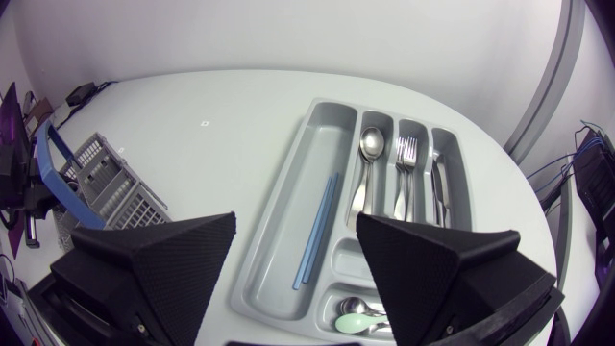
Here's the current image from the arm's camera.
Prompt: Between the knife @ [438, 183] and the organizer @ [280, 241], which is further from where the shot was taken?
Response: the knife

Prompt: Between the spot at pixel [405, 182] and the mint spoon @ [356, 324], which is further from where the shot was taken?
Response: the spot at pixel [405, 182]

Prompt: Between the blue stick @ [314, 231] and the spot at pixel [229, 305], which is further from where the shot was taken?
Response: the blue stick @ [314, 231]

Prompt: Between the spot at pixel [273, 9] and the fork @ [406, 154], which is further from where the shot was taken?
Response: the spot at pixel [273, 9]

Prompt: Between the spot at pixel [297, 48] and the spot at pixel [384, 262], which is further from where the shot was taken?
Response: the spot at pixel [297, 48]

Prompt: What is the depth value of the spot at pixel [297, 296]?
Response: 0.223 m

